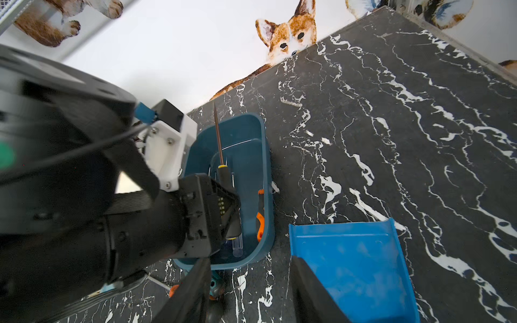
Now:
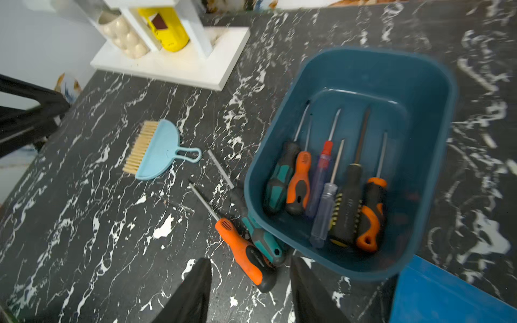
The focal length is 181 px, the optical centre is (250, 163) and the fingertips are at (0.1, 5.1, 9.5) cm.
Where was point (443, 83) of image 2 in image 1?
[257, 120]
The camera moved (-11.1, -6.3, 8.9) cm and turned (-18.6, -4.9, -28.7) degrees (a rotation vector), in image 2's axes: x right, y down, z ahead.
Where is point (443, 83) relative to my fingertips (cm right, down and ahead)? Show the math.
Same point in image 1: (257, 120)
Lens distortion: small
Corrected for the turn = (257, 120) rotated by (18.6, 4.9, 28.7) degrees = (313, 67)
Shift in x = 313 - 443 = -130 px
Pixels from centre = 313 - 250 = 63 px
Depth = (focal length × move right - pixels from centre × move ahead) / shift = (181 × (-11.1) - 63 × 8.9) / (-130) = (-2009.1 - 560.7) / (-130) = -2569.8 / (-130) = 19.8 cm
Right of the camera ≈ 21.2 cm
Down from the camera ≈ -8.2 cm
Offset = (right, down, depth) - fingertips = (21.2, -8.2, 19.8) - (0.1, 5.1, 9.5) = (21.1, -13.3, 10.3) cm
Is that point where the fingertips would close? no
